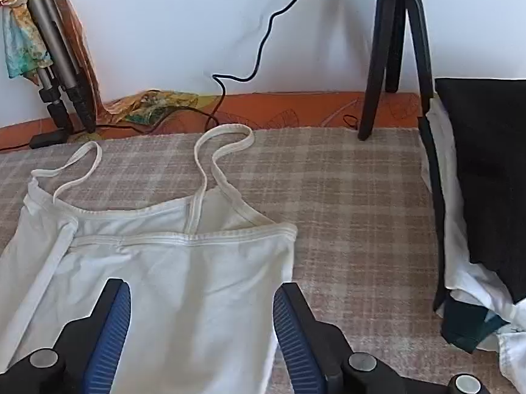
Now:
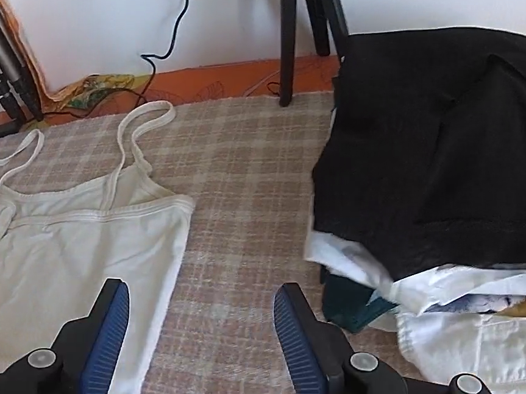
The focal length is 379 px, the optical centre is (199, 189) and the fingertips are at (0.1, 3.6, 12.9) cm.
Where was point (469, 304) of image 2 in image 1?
out of view
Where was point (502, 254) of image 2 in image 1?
out of view
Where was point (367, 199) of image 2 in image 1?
[499, 234]
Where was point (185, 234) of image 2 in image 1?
[291, 262]
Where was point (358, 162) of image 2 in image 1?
[487, 202]
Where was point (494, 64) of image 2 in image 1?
out of view
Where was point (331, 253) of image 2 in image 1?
[470, 280]
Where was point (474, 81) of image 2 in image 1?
out of view
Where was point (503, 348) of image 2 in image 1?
out of view
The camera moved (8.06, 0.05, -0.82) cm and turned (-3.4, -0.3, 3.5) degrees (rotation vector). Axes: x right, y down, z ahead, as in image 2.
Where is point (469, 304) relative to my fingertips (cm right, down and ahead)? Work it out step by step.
Match in image 1: out of view, so can't triangulate
Depth by eye ≈ 15.1 cm
Right of the camera ≈ 13.8 cm
Down from the camera ≈ 5.9 cm
From the fingertips = (right, down, depth) - fingertips = (13.8, 5.9, 15.1) - (0.1, 3.6, 12.9) = (13.7, 2.3, 2.2) cm
Between the fingers? no
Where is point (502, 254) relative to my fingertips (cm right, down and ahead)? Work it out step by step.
Match in image 1: out of view, so can't triangulate
Depth by eye ≈ 13.7 cm
Right of the camera ≈ 14.7 cm
Down from the camera ≈ 3.1 cm
From the fingertips = (right, down, depth) - fingertips = (14.7, 3.1, 13.7) - (0.1, 3.6, 12.9) = (14.6, -0.5, 0.8) cm
Between the fingers? no
